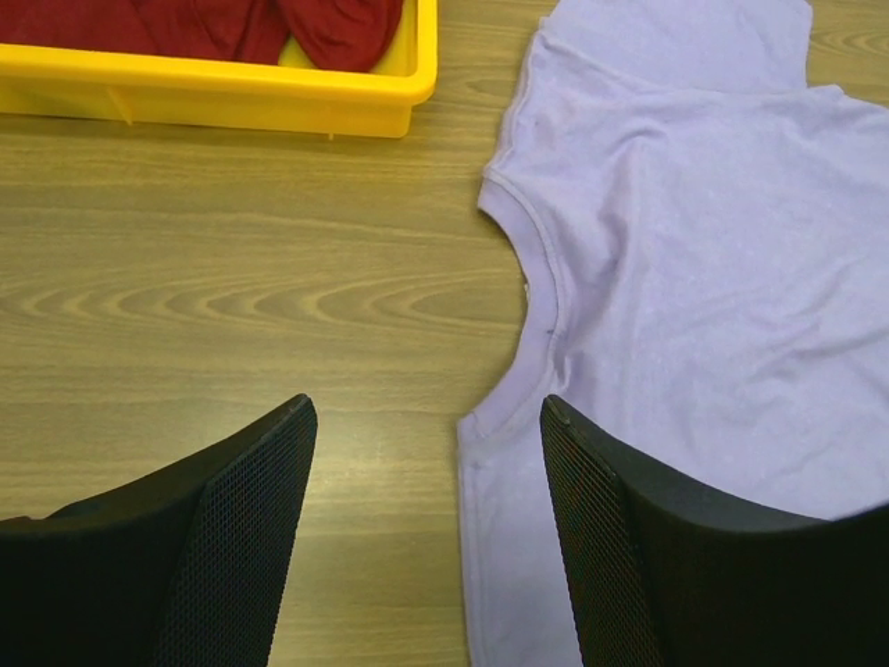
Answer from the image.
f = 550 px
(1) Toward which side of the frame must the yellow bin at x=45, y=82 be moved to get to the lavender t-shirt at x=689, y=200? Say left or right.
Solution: right
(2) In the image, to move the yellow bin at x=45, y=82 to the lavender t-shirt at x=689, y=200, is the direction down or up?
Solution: down
